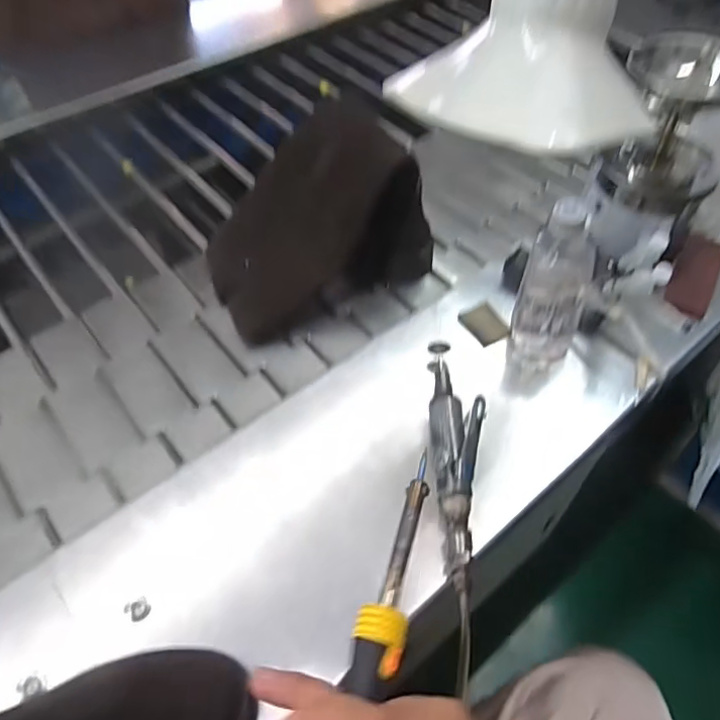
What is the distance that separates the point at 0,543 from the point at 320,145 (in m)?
0.531

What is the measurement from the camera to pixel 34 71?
1.104 meters

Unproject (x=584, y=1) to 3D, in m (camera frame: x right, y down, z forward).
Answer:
(0.131, -0.208, 0.321)

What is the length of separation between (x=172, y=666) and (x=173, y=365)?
0.375 metres

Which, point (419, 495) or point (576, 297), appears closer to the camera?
point (419, 495)

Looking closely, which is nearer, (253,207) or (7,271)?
(253,207)

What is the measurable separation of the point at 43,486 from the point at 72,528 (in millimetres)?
71

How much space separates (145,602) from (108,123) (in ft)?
2.816

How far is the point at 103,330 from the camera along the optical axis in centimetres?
75.2

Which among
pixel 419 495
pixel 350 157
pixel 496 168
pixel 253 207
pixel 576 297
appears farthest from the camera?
pixel 496 168

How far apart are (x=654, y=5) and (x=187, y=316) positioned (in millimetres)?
1251

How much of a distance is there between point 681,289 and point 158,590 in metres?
0.665

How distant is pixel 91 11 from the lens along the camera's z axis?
110.5 centimetres

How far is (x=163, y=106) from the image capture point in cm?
108.5

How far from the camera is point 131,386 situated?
69.4 cm

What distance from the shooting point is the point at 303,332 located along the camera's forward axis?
28.26 inches

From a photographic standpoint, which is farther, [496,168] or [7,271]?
[7,271]

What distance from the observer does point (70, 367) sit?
2.371 feet

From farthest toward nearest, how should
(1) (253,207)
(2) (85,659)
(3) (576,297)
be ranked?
(1) (253,207) > (3) (576,297) > (2) (85,659)

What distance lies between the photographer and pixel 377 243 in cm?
70.6

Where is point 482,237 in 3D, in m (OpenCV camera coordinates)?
(0.176, -0.173, 0.796)

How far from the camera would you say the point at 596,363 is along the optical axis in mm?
646

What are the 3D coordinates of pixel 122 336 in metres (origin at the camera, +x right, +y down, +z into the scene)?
(-0.288, -0.029, 0.742)
